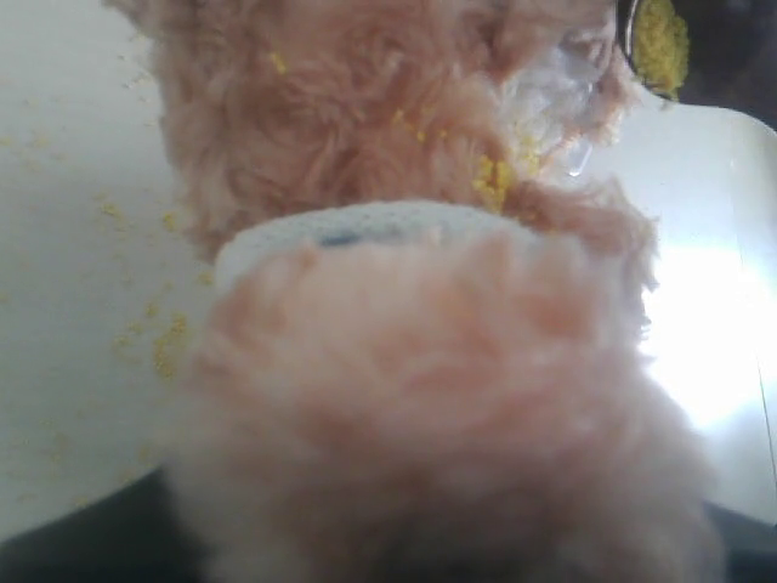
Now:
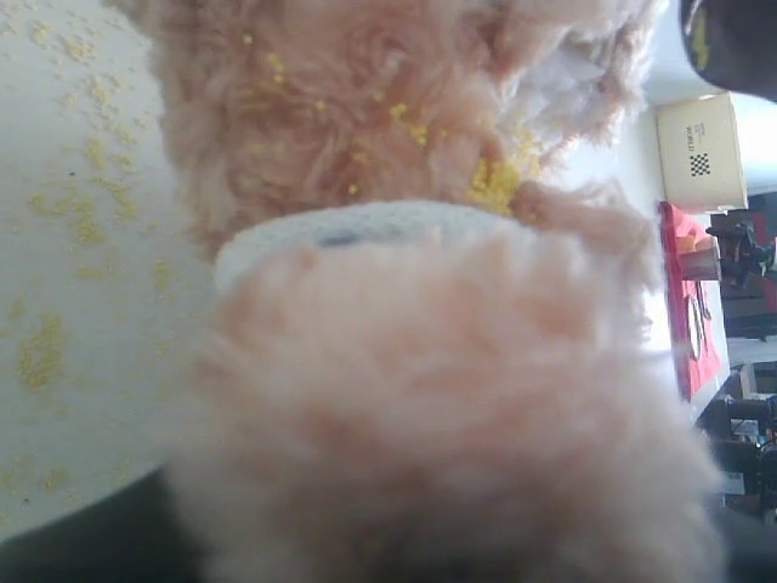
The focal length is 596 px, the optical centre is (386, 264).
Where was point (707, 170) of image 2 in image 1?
out of view
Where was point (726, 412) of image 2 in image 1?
out of view
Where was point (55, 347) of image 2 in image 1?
[182, 344]
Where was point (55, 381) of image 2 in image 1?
[182, 373]
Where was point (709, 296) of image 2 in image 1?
out of view
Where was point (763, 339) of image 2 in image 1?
out of view
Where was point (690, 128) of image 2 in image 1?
out of view
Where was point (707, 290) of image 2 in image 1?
out of view
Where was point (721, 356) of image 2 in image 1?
out of view
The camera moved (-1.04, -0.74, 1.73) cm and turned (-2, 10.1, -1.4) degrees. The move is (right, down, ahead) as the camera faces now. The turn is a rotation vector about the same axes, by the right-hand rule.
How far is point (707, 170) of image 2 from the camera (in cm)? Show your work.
In image 1: out of view, so can't triangulate
Estimated depth ≈ 123.6 cm
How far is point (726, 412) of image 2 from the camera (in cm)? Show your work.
In image 1: out of view, so can't triangulate
Estimated depth ≈ 156.7 cm
